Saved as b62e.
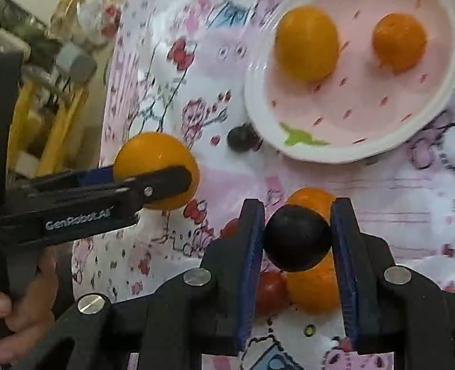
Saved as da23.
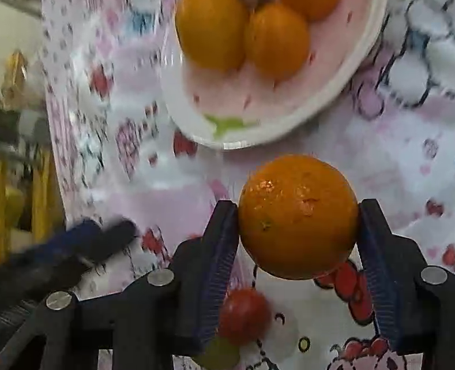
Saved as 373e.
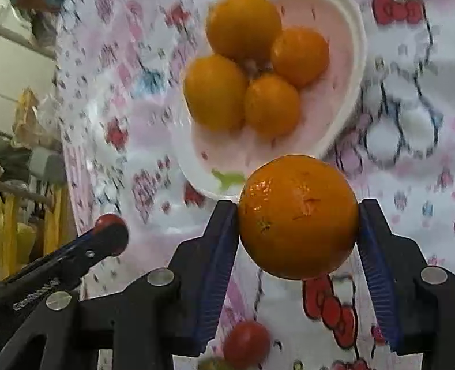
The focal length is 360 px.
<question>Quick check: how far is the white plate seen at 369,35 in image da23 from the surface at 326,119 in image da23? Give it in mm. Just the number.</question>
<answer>54</answer>
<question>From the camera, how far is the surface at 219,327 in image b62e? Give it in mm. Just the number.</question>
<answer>73</answer>
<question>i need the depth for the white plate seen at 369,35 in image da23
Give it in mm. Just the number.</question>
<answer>162</answer>
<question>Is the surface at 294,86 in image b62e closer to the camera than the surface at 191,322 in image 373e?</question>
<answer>nope</answer>
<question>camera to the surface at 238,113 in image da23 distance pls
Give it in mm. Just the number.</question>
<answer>247</answer>
